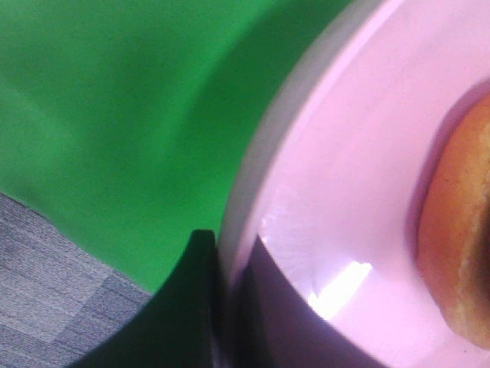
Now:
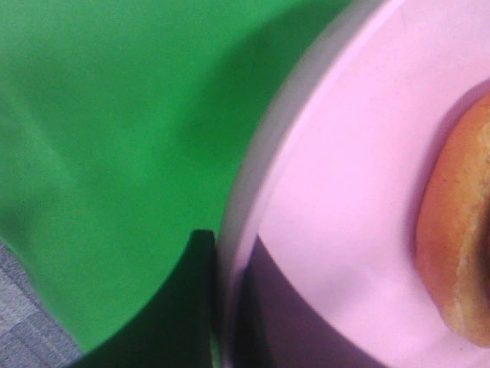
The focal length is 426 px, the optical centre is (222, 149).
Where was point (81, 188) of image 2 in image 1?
[61, 125]
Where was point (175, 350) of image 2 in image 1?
on the gripper
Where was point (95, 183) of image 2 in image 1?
[73, 116]
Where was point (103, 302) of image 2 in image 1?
[130, 231]
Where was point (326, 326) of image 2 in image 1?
on the gripper
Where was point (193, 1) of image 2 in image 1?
out of view
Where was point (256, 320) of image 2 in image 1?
on the gripper
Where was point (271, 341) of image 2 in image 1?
on the gripper
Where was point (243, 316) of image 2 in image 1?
on the gripper
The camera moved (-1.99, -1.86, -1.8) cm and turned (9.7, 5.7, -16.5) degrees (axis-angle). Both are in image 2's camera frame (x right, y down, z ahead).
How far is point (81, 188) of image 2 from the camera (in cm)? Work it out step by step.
Same point in image 1: (61, 125)
Lens distortion: small
Corrected for the turn = (61, 125) rotated by (-9.7, -5.7, 16.5) degrees = (16, 144)
Parallax in x = 16 - 81 = -65 px
Pixels from centre = 16 - 222 = -206 px
Depth = (focal length * move right - pixels from centre * move ahead) / parallax = (426 * (-1.99) - (-206) * (-1.8)) / (-65) = (-847.74 - 370.8) / (-65) = -1218.54 / (-65) = 18.7 cm
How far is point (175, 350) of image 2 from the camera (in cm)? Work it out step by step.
Same point in image 1: it moves with the camera, so can't triangulate
Estimated depth ≈ 6.3 cm
